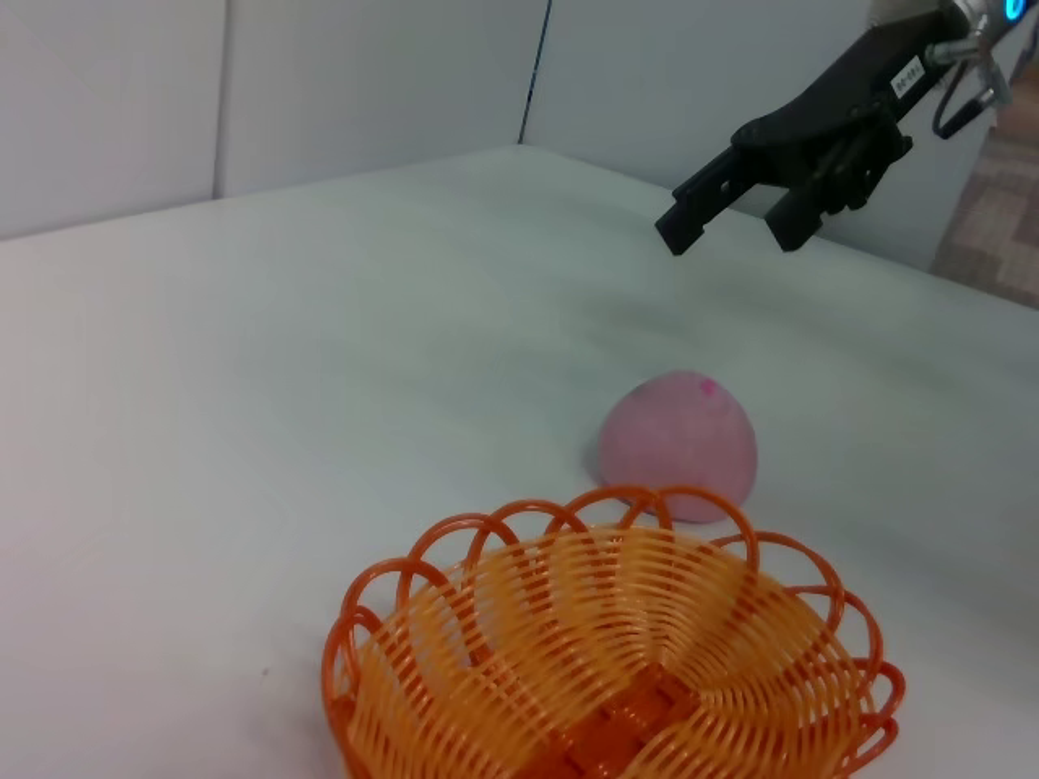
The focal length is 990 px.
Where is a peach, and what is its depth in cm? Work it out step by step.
Position in the image: (677, 443)
Edges: (603, 422), (756, 443)
Size in the image = sqrt((756 - 603)^2 + (443 - 422)^2) = 154 px
Actual size: about 5.7 cm
Depth = focal length * actual size / size in the image = 990 * 5.7 / 154 = 36.6 cm
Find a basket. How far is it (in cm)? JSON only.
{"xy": [609, 651], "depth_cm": 28.9}
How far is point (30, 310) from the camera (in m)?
0.426
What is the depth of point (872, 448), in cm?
46.9
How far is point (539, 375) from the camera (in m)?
0.468
